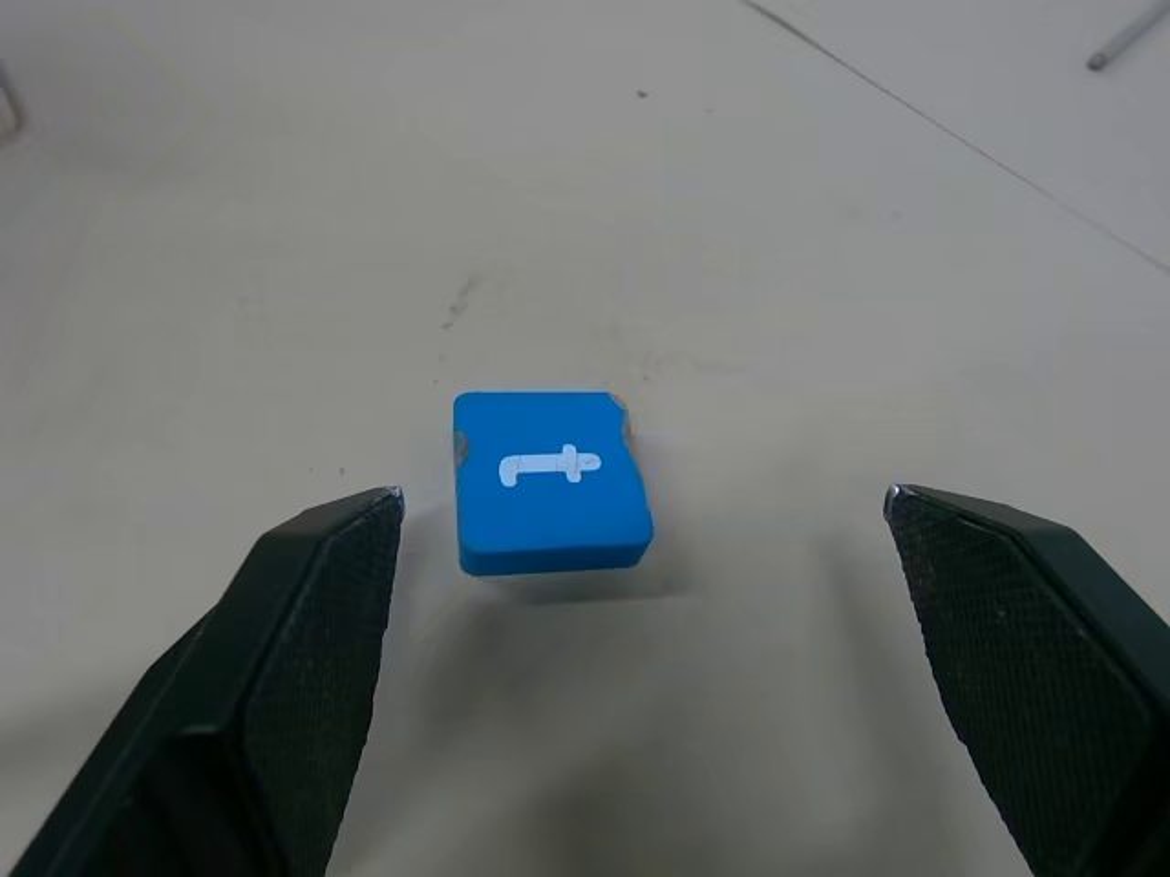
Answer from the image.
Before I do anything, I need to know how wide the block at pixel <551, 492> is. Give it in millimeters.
Probably around 30 mm.
